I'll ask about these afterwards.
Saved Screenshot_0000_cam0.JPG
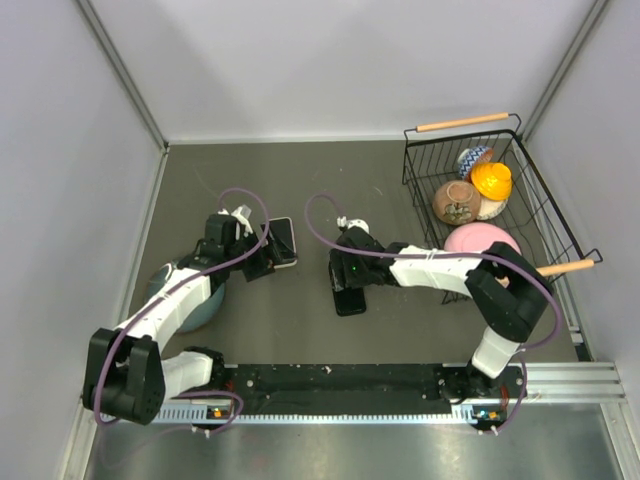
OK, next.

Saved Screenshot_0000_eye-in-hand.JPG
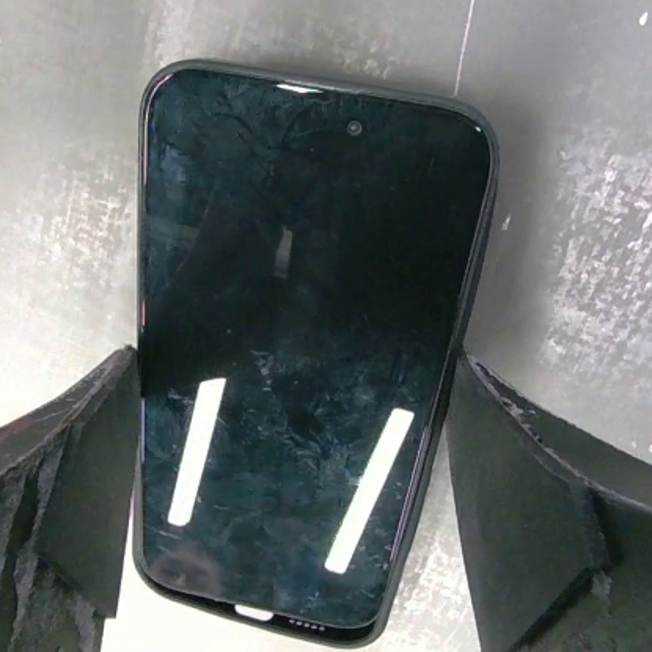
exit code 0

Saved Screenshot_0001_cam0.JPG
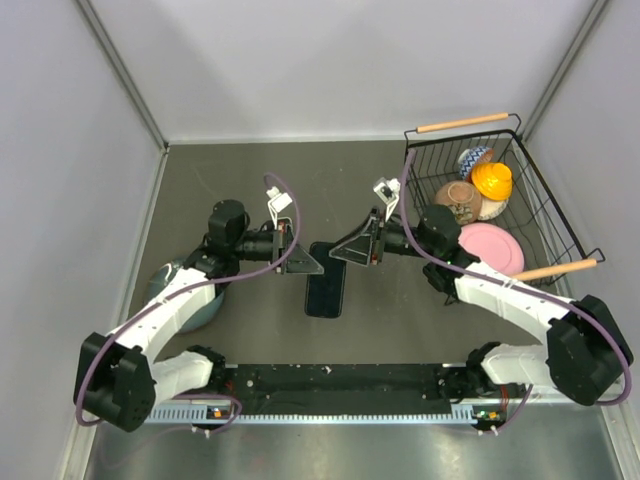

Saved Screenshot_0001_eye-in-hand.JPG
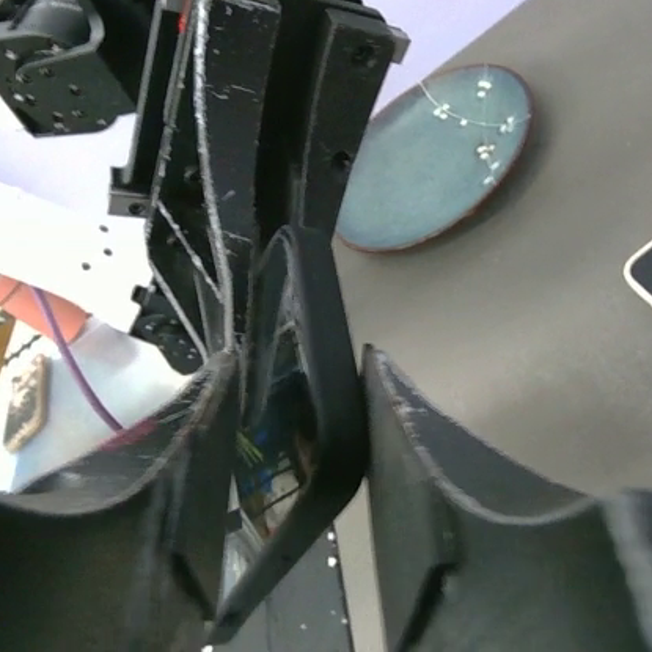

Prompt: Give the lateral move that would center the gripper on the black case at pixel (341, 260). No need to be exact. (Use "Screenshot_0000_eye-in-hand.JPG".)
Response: Right 1 cm.

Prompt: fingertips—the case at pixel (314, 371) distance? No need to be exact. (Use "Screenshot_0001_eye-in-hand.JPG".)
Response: 1 cm.

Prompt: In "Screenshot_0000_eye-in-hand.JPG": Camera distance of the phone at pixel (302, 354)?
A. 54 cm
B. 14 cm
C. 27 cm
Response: B.

